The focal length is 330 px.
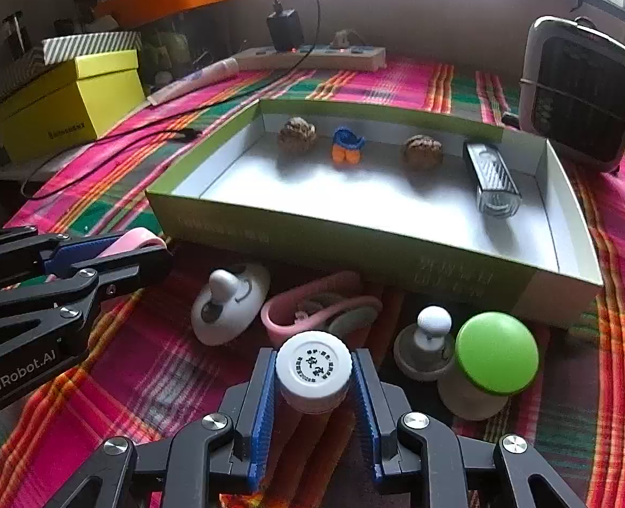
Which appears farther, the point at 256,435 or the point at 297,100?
the point at 297,100

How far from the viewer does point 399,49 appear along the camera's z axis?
1.688ft

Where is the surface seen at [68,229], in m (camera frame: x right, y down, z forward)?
(-0.210, -0.025, 0.228)

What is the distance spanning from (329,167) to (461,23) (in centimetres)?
47.3

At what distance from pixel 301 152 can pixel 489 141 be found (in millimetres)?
146

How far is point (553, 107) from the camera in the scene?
0.213m

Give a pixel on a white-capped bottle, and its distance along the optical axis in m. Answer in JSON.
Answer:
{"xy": [313, 369], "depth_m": 0.107}

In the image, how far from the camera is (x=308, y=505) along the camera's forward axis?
3.65 inches

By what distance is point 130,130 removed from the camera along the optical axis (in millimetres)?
355

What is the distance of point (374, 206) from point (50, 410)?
22.3cm

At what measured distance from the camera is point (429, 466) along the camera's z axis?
5.9cm

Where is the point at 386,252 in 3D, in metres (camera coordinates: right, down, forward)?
(0.031, -0.001, 0.137)

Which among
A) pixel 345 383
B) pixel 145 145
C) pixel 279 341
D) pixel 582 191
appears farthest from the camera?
pixel 145 145

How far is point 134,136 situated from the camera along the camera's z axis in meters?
0.341

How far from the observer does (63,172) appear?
0.315 meters

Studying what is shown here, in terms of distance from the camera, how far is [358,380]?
9.7 cm

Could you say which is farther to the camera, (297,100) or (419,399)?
(297,100)

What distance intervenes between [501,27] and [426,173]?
461mm
